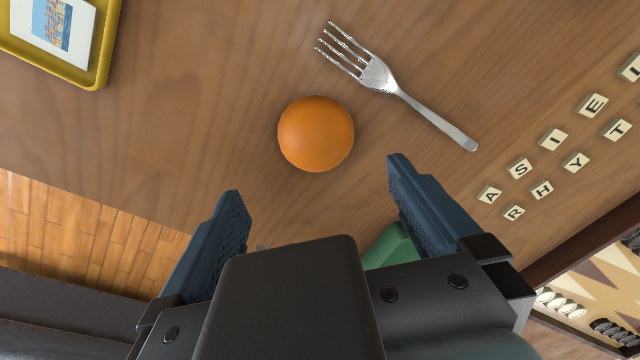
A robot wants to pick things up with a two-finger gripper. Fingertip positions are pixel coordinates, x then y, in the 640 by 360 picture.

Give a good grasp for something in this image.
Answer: [[317, 65], [347, 18]]

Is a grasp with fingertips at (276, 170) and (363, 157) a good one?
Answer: No

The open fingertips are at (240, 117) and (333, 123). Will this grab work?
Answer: No

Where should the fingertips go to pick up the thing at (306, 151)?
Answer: [[269, 139], [363, 127]]

